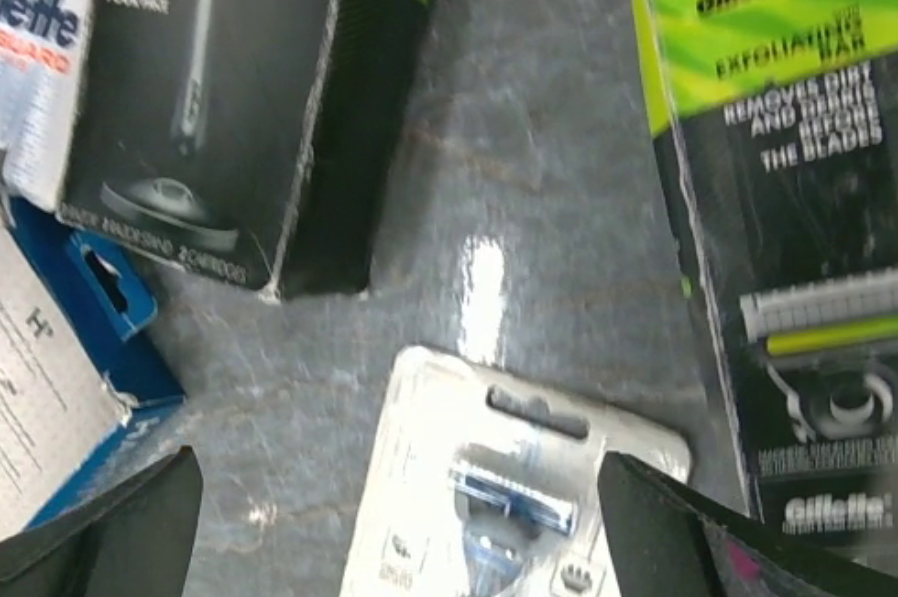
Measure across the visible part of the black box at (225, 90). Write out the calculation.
True size ≈ 10.6 cm
Edge pixels: (88, 68), (401, 118)
Apparent size = √((401 - 88)² + (118 - 68)²) = 317 px
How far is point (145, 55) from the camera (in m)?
0.228
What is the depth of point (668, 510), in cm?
11.0
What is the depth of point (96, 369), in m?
0.281
